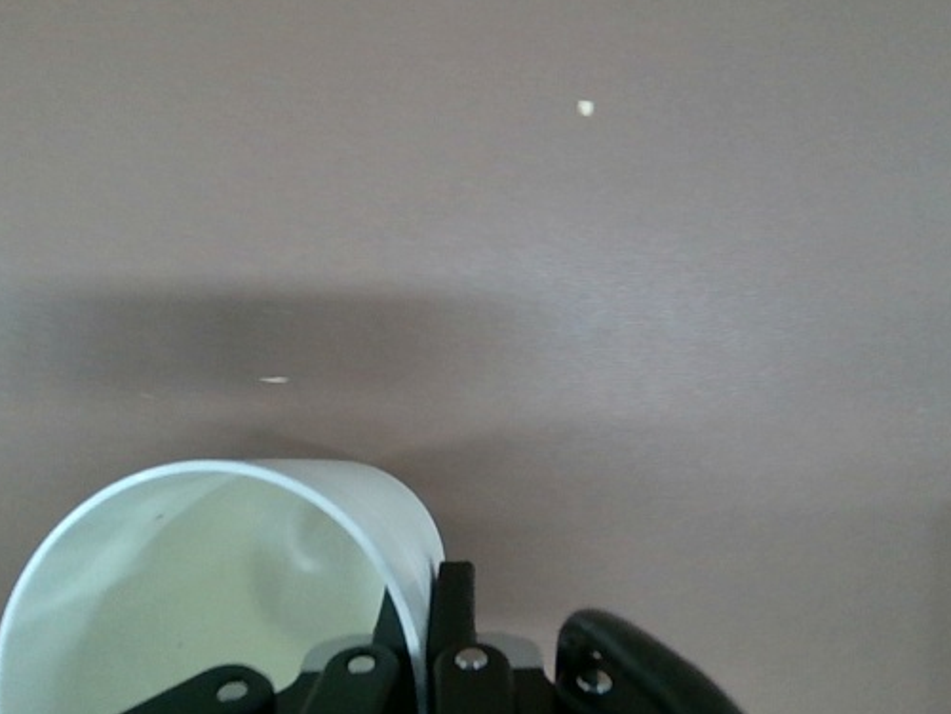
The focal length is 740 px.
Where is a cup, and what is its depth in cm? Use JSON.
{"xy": [198, 566], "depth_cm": 17.9}
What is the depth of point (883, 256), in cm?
22.8
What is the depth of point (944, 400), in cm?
22.8
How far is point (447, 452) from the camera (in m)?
0.224
